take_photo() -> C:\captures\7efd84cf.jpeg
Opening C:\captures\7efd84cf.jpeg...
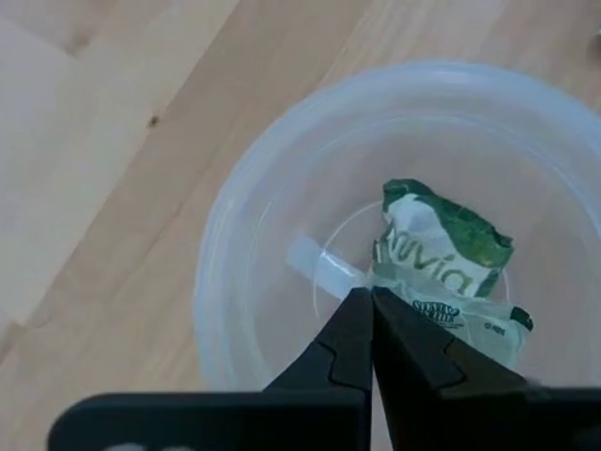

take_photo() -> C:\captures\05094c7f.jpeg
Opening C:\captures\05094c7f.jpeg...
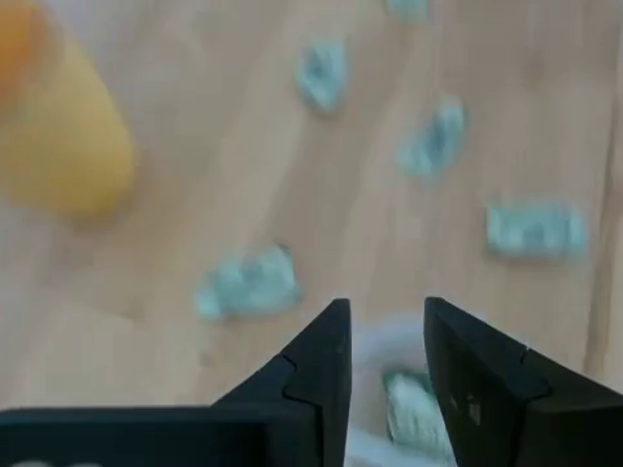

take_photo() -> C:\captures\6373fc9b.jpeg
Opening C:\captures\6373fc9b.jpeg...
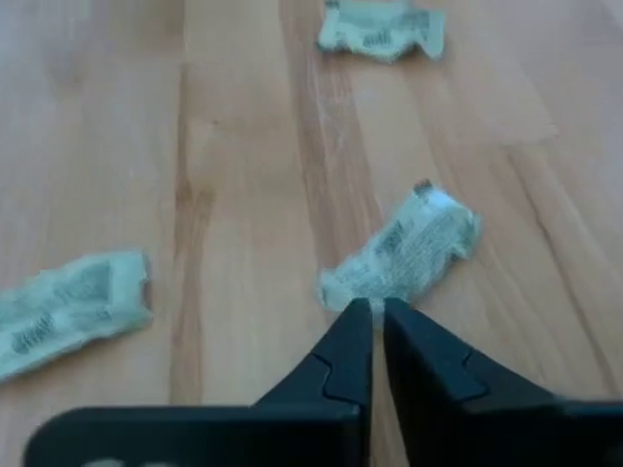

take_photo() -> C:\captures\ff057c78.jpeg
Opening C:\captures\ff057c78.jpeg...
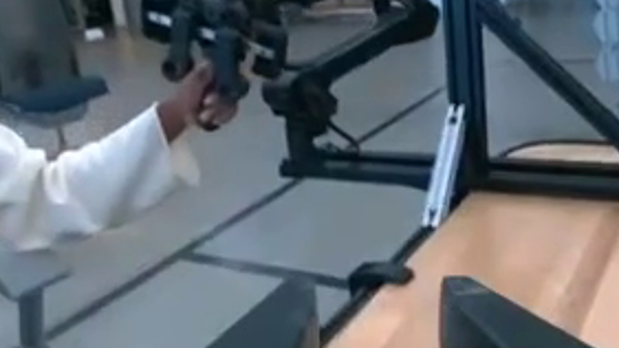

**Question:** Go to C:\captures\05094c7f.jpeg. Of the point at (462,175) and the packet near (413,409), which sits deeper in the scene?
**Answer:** In terms of distance to the camera, between the point at (462,175) and the packet near (413,409) the larger belongs to the point at (462,175).

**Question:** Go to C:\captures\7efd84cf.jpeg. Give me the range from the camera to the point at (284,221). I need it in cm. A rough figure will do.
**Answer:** Seen from the camera, the point at (284,221) lies at a depth of 15cm.

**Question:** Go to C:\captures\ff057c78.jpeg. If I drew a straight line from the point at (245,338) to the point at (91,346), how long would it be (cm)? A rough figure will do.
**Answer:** As the crow flies, the point at (245,338) to the point at (91,346) is 236cm.

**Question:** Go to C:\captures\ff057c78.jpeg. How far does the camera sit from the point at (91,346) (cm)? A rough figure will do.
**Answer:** Judging by eye, the point at (91,346) is 227cm from the camera.

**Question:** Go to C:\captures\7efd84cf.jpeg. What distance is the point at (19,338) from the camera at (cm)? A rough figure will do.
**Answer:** Relative to the camera, the point at (19,338) sits at a depth of 16cm.

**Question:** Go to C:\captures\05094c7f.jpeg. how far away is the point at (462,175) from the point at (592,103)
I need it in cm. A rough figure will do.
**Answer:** A string stretched from the point at (592,103) to the point at (462,175) would measure 10cm.

